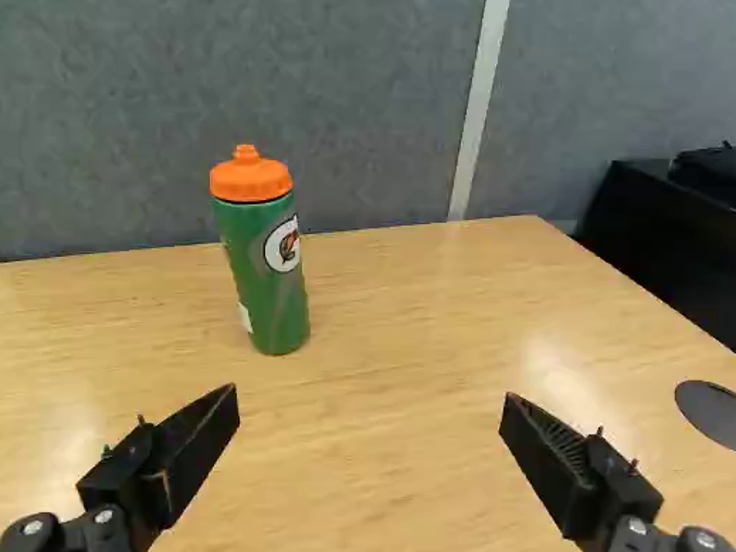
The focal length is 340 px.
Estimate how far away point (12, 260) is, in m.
0.559
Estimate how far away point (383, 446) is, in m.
0.316
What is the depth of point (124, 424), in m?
0.326
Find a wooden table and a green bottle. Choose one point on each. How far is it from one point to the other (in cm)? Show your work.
Wooden table: at (386, 463), depth ≈ 30.4 cm
Green bottle: at (268, 280), depth ≈ 33.1 cm
Gap across the image ≈ 20.3 cm
Depth gap = 33.1 - 30.4 = 2.7 cm
Straight-line distance = √(gap across the image² + depth gap²) = √(20.3² + 2.7²) = 20.5 cm
